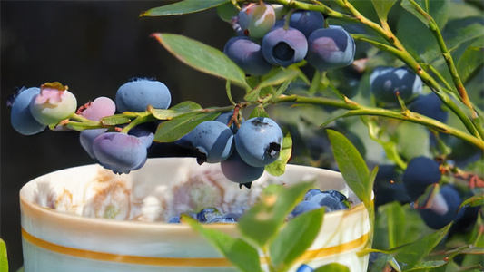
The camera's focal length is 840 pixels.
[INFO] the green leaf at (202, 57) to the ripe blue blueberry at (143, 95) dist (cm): 3.8
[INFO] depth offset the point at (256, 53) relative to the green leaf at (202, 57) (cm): 4.8
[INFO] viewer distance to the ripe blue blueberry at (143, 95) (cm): 23.7
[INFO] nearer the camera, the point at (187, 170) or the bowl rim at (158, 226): bowl rim at (158, 226)
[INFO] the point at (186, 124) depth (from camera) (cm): 22.3
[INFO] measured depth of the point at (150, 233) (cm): 20.3
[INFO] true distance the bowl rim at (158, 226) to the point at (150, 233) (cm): 0.3
